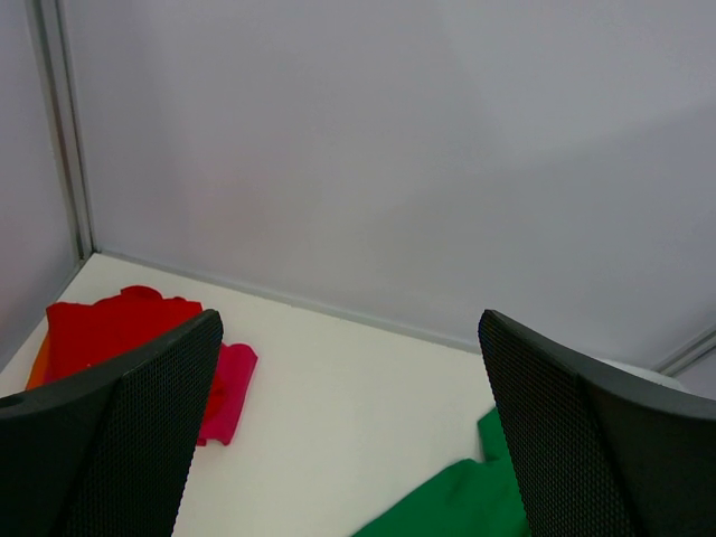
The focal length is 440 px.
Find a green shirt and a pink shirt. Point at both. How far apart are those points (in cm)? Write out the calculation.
Green shirt: pixel (459, 503), depth ≈ 65.3 cm
Pink shirt: pixel (229, 392), depth ≈ 64.0 cm
Gap across the image ≈ 38.0 cm
Depth gap = 65.3 − 64.0 = 1.3 cm
Total distance = √(gap across the image² + depth gap²) = √(38.0² + 1.3²) = 38.0 cm
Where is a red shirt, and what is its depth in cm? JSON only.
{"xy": [106, 330], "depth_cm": 59.0}
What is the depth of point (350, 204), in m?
0.70
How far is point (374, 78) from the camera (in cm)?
56.8
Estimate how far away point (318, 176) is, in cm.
67.1
